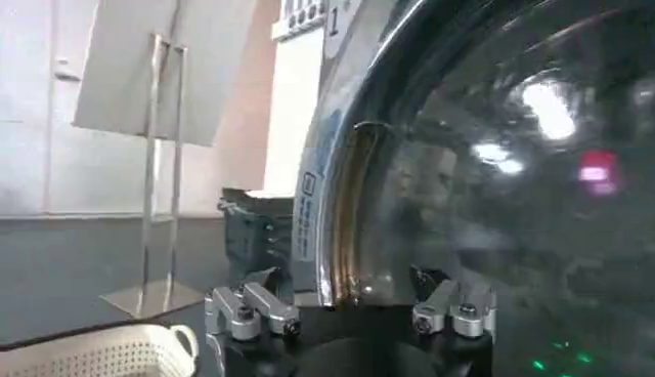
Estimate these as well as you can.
Check whether the spot at (123, 343) lies at a greater depth than the spot at (131, 17).

no

If you stretched a string from the spot at (131, 17) straight to the spot at (123, 343), how long would it be, in inches?

44.4

